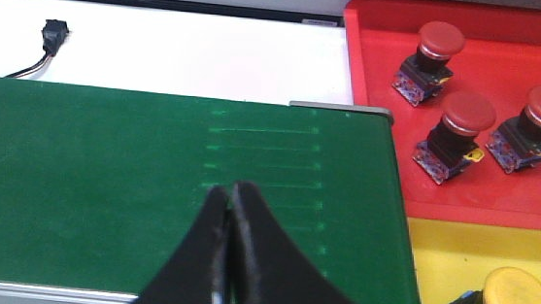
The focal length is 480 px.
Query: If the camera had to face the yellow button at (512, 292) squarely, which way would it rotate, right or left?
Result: right
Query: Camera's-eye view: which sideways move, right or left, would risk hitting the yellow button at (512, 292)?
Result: right
